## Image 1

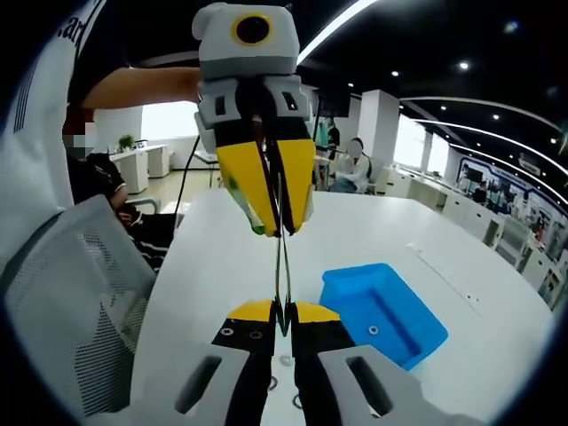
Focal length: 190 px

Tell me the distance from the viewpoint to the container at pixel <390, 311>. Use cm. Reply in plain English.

Depth: 23 cm.

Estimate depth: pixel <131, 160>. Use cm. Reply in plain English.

Close to 224 cm.

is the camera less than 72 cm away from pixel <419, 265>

yes

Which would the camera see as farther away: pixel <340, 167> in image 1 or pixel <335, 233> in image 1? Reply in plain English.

The farther one is pixel <340, 167> in image 1.

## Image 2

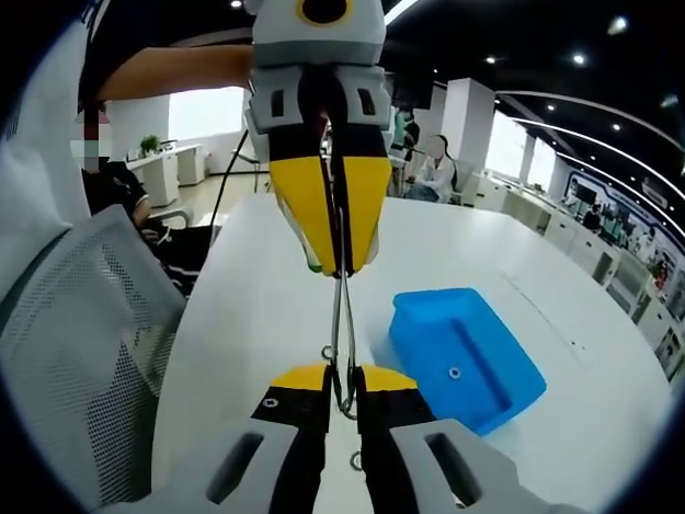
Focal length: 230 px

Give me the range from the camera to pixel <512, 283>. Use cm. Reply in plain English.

Close to 38 cm.

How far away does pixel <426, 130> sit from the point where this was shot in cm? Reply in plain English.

396 cm or so.

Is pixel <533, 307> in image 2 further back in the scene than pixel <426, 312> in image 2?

yes

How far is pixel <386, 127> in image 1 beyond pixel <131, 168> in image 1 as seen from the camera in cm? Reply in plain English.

Close to 124 cm.

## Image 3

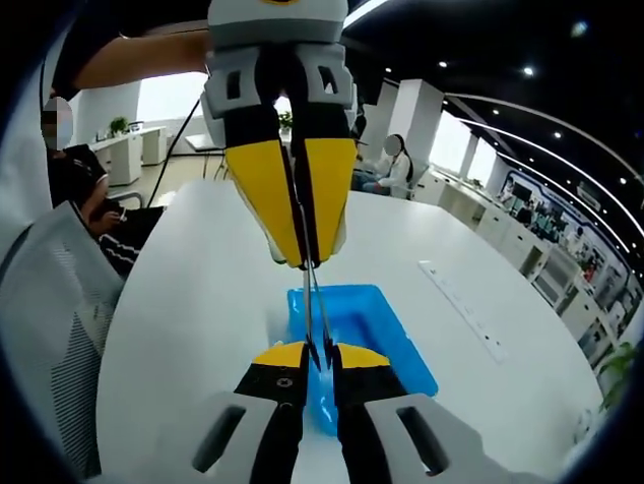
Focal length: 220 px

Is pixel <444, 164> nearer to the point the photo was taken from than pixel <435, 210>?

no

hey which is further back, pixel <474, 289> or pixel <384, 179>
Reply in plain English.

That's pixel <384, 179>.

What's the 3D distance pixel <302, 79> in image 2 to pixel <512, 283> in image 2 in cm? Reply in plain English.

Straight line: 49 cm.

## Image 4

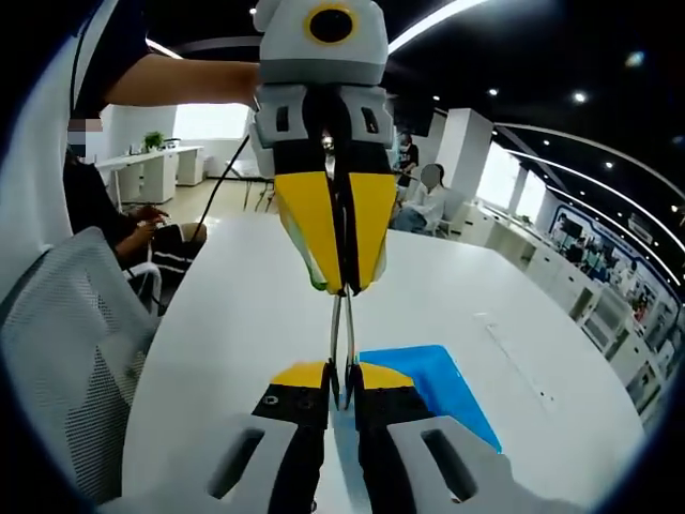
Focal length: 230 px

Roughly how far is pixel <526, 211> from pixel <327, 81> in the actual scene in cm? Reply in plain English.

Just about 651 cm.

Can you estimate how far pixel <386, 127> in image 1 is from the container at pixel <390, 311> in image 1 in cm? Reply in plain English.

Around 453 cm, point to point.

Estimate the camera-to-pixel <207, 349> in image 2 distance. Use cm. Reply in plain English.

Estimated at 20 cm.

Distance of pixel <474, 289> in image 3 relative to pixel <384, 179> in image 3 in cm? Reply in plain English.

Approximately 186 cm.

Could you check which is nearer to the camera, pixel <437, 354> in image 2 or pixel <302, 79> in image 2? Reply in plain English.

The nearer one is pixel <302, 79> in image 2.

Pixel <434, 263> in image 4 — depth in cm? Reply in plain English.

Roughly 62 cm.

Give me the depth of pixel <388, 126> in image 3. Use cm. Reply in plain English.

It's roughly 414 cm from the lens.

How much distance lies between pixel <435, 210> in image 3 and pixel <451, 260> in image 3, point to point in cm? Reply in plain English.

Estimated: 49 cm.

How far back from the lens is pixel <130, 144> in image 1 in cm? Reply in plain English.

The camera is 242 cm from pixel <130, 144> in image 1.

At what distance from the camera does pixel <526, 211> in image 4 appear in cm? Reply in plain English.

440 cm.

